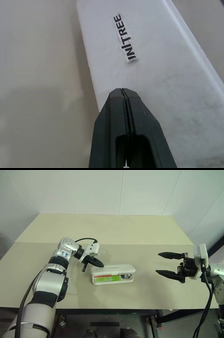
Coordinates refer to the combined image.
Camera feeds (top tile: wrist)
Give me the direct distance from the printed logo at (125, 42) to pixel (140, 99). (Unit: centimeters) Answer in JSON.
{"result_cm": 5.7}
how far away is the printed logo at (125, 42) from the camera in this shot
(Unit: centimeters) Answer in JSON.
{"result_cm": 11.3}
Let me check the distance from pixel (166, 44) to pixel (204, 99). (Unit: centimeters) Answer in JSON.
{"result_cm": 4.3}
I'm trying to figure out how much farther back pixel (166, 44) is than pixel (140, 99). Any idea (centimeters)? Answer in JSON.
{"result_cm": 2.1}
